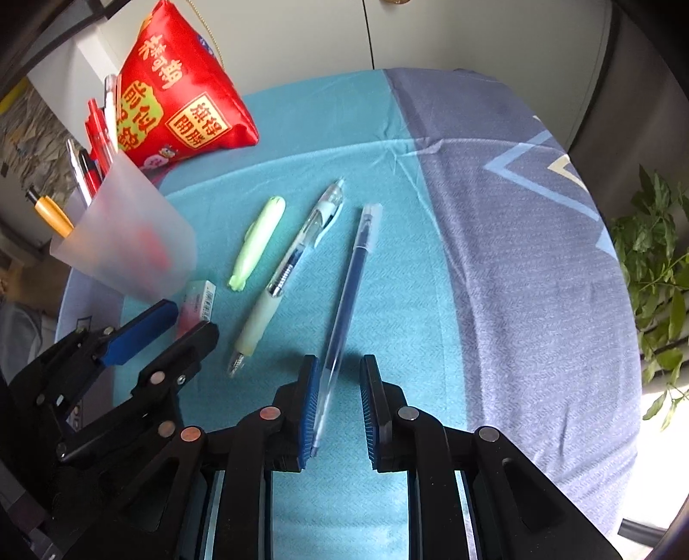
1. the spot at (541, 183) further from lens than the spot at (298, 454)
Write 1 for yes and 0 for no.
1
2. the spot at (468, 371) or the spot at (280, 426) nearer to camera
The spot at (280, 426).
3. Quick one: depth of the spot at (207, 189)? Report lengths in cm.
About 19.5 centimeters.
